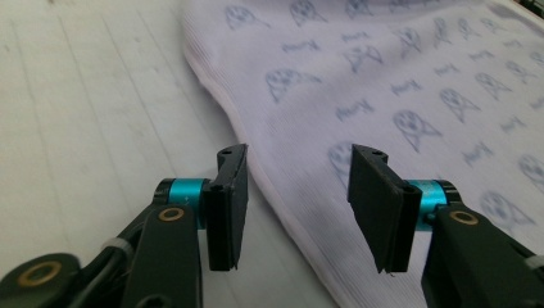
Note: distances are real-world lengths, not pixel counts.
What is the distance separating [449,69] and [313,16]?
11.5 centimetres

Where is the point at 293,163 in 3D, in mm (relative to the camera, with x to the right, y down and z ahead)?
(8, 4, 111)

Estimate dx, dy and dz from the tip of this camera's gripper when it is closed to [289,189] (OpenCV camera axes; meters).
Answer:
(-0.003, 0.005, -0.012)

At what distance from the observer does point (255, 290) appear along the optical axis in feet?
0.311

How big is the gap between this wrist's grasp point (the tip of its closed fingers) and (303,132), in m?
0.022

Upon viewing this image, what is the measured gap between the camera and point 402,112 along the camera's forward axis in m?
0.171

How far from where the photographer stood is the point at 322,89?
15.4cm

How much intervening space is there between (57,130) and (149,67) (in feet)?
0.171

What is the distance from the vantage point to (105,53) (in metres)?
0.140

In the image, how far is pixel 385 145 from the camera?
14.4 cm

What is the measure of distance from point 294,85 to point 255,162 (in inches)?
2.43

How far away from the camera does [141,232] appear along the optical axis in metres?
0.067

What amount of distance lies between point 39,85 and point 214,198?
10.8cm

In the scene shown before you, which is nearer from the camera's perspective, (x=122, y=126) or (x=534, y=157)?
(x=122, y=126)

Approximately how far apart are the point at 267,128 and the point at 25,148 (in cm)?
9.2

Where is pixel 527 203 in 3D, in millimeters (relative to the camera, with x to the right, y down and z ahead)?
(135, 26, 146)

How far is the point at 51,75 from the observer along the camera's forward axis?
124 mm

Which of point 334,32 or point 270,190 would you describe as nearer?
point 270,190

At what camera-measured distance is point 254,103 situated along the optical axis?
128 millimetres

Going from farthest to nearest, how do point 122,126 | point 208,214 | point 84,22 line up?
point 84,22
point 122,126
point 208,214

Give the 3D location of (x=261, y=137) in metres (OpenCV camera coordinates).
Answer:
(-0.005, -0.007, 0.115)

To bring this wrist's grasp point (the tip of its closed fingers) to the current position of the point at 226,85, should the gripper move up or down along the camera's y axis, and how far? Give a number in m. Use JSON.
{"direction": "up", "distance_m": 0.040}

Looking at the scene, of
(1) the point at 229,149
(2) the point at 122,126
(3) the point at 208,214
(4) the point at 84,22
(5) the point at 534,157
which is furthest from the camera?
(5) the point at 534,157

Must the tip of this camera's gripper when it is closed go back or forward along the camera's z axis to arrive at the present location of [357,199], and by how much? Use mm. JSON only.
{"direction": "back", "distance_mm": 23}

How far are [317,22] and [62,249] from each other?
7.58 inches

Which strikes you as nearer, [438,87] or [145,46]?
[145,46]

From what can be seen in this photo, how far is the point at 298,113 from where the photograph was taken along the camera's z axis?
13.5cm
